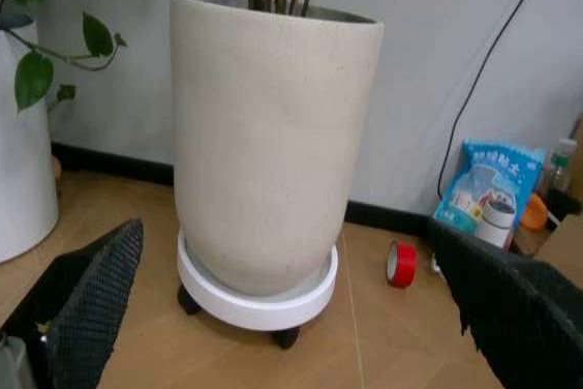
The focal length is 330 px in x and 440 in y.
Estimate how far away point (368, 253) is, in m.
1.038
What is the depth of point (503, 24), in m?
0.898
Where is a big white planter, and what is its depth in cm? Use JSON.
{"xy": [269, 139], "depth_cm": 54.1}
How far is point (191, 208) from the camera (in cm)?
66.1
